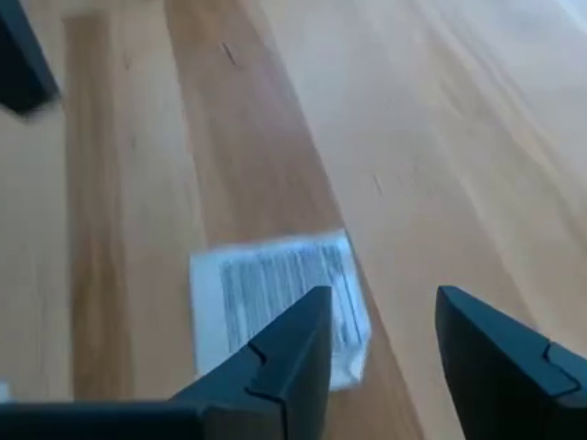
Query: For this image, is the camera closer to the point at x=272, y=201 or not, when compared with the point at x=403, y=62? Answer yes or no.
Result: yes
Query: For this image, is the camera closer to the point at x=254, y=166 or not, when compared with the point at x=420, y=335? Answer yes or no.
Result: no
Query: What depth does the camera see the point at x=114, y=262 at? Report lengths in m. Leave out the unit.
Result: 0.149
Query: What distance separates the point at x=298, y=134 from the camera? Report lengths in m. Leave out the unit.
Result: 0.170
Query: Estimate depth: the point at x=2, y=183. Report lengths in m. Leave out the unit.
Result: 0.169
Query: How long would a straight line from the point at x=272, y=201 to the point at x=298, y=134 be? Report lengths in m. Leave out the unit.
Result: 0.031
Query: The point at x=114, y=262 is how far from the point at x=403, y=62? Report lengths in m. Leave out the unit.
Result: 0.136
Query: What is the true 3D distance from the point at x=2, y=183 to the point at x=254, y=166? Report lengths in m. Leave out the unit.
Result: 0.088
